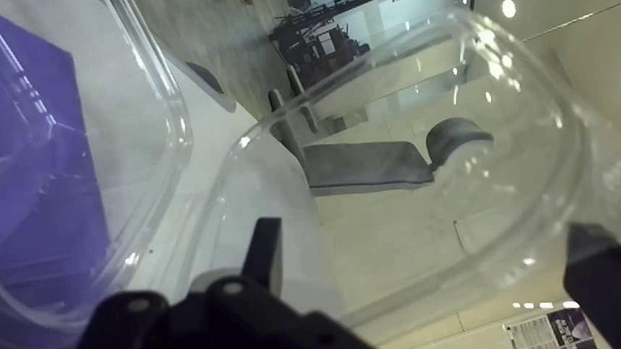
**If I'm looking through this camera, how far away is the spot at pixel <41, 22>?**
30.0 centimeters.

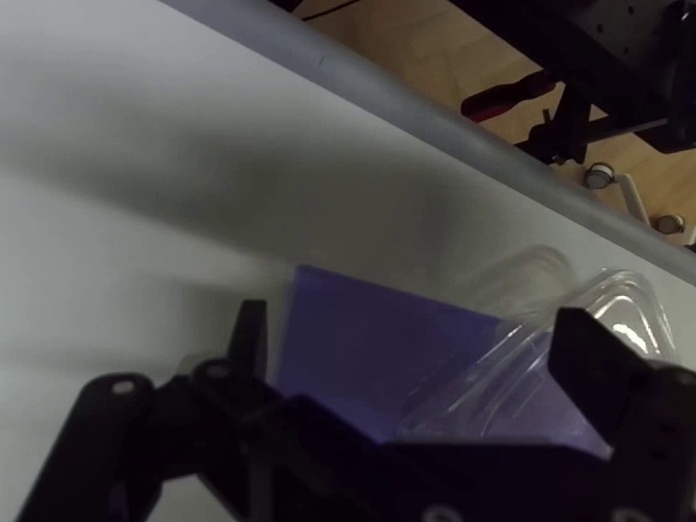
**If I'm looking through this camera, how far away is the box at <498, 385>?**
32.0 centimeters.

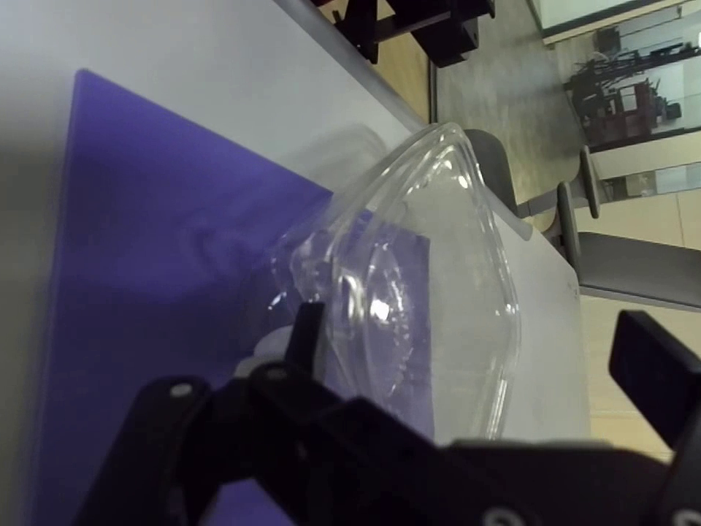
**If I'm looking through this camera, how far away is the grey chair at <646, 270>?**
140.2 centimeters.

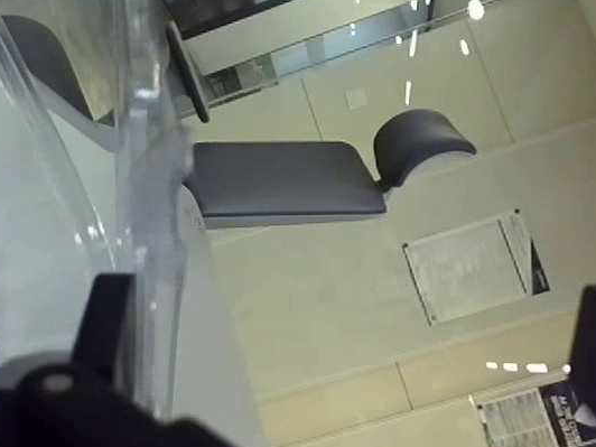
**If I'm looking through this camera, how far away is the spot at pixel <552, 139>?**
527.1 centimeters.

